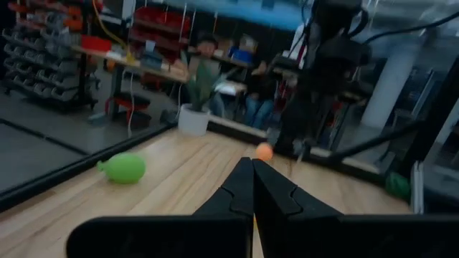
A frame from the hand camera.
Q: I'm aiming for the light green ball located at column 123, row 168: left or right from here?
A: In the photo, the light green ball located at column 123, row 168 is found to the left of the gripper.
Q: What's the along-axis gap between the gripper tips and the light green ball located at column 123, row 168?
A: The forward distance from the fingertips along the gripper's axis to the light green ball located at column 123, row 168 is 27.4 cm.
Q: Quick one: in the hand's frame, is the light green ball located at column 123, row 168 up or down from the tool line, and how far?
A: The up/down move of the end effector in its own frame that lines it up with the light green ball located at column 123, row 168 is 15.0 cm down.
